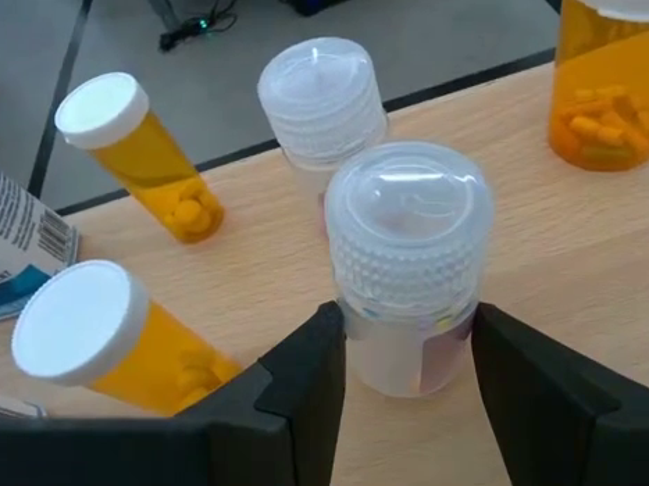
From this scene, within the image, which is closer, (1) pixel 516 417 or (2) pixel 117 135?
(1) pixel 516 417

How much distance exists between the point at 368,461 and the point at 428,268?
0.066m

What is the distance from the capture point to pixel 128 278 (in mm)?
98

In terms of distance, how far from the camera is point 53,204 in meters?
1.813

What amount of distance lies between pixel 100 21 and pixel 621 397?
10.134 feet

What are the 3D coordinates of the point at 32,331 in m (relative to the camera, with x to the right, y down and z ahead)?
(-0.058, 0.018, 0.094)

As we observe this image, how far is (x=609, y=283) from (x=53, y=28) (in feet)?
10.699

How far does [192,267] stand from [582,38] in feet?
0.480

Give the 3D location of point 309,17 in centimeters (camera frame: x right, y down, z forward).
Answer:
(-6.5, -103.5, 208.3)

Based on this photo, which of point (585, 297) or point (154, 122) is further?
point (154, 122)

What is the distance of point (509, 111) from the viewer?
0.557ft

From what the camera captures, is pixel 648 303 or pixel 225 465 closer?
pixel 225 465

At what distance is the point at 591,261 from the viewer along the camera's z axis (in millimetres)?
129

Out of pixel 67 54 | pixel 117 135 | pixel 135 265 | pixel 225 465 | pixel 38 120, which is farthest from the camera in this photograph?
pixel 67 54

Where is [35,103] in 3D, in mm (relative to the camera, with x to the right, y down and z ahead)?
(-1375, -668, 2281)

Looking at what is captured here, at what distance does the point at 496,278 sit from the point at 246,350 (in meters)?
0.081

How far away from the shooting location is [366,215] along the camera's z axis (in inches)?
3.03

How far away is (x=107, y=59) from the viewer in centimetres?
233.6

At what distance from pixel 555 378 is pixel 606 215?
95 mm

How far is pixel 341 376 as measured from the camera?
94 mm

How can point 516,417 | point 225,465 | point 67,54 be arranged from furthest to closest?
point 67,54 → point 516,417 → point 225,465

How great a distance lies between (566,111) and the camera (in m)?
0.140

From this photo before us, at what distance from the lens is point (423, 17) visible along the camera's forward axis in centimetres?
185.9
